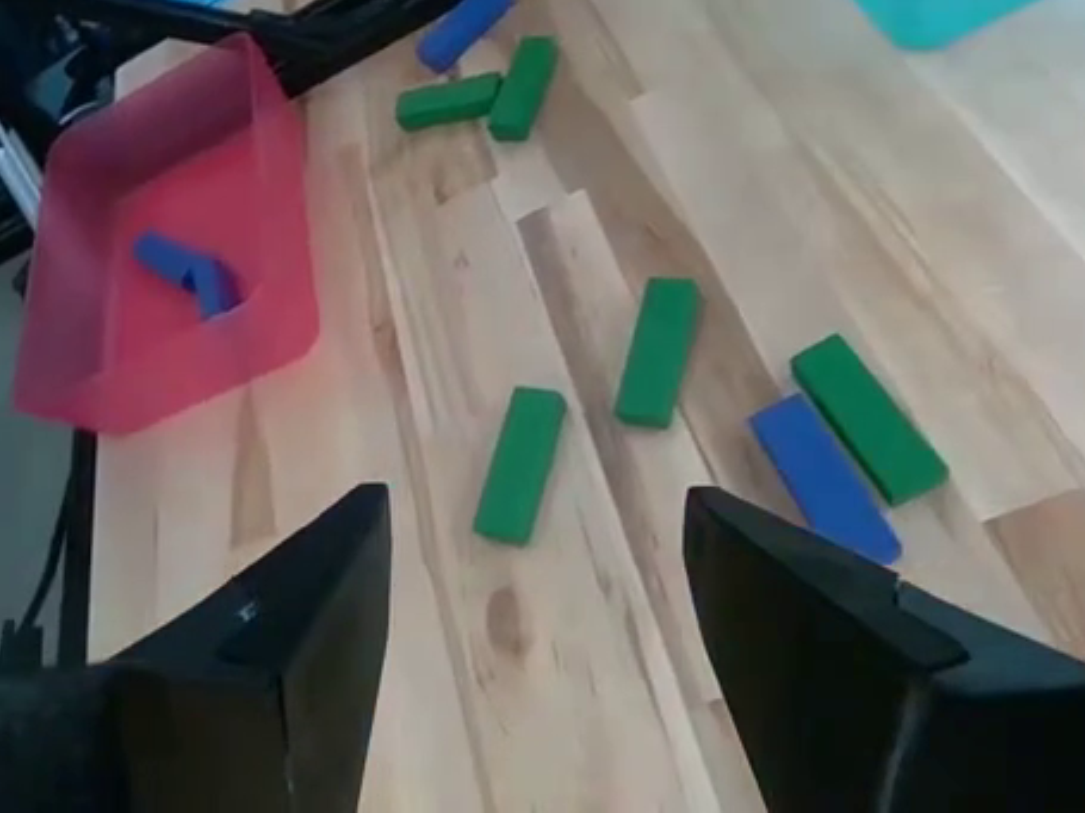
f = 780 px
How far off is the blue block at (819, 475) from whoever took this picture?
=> approximately 31.5 centimetres
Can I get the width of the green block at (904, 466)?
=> approximately 2.5 centimetres
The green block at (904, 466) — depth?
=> approximately 30.4 centimetres
